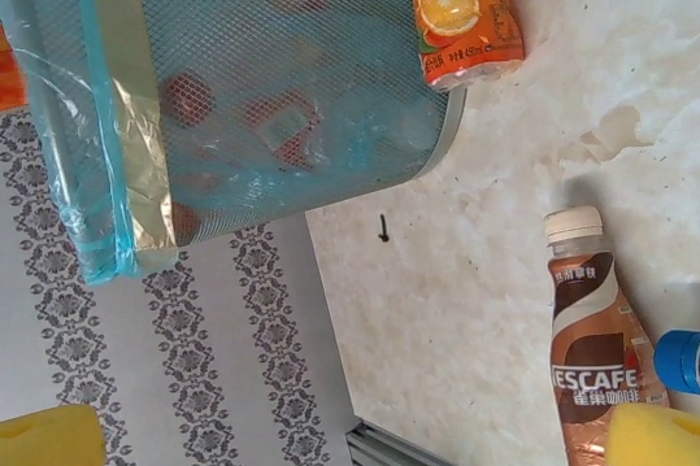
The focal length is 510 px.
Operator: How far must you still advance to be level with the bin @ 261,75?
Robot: 26.4 cm
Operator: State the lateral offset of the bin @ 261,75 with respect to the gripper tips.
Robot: Left: 5.6 cm
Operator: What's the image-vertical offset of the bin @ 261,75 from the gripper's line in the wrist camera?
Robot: Up: 2.4 cm
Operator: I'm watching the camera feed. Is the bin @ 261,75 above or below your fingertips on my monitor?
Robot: Above
